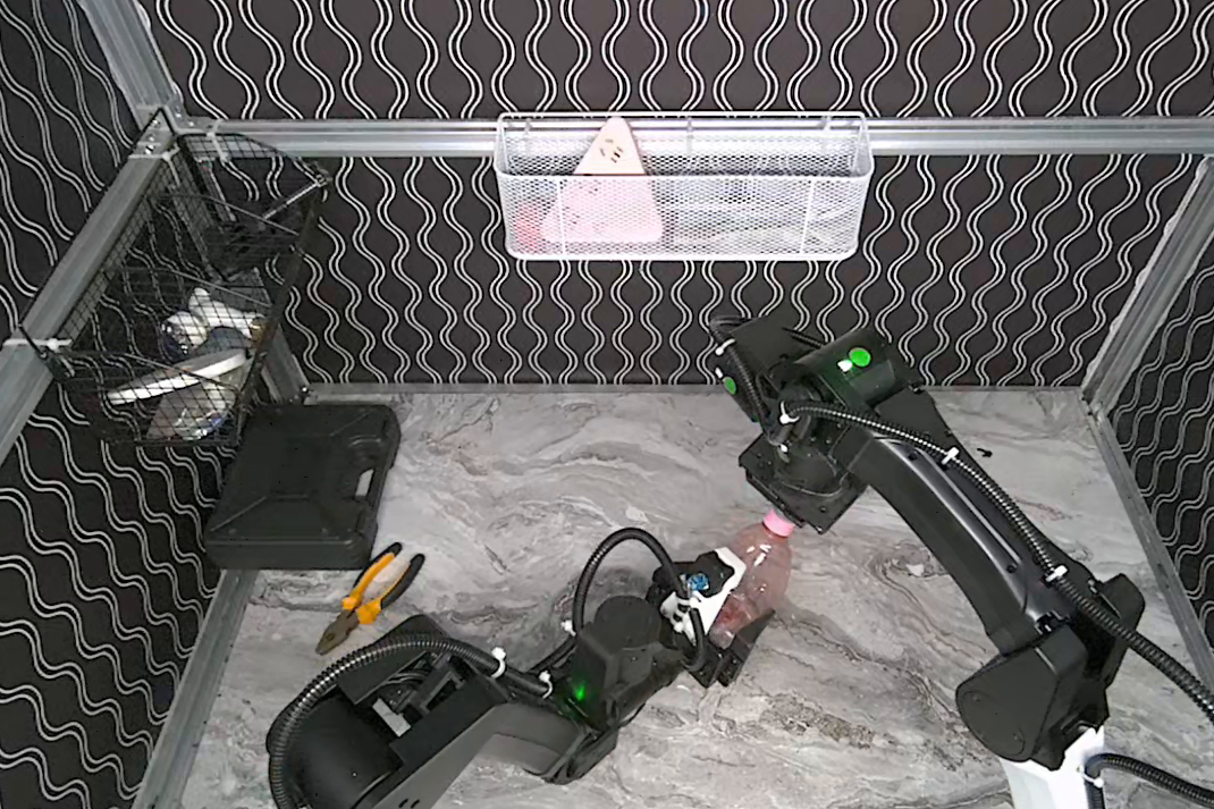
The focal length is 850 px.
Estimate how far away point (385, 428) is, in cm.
111.5
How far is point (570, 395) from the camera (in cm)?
124.8
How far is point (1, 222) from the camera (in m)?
0.715
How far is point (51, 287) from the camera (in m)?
0.759
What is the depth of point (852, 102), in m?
0.950
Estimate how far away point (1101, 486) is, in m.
1.126
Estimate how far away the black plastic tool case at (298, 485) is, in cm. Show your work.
Actual size ≈ 19.1 cm
Edges: (218, 485), (378, 485)
Size in the image = 378 − 218 = 160 px
Distance = focal length × actual size ÷ size in the image = 850 × 19.1 ÷ 160 = 101.5 cm
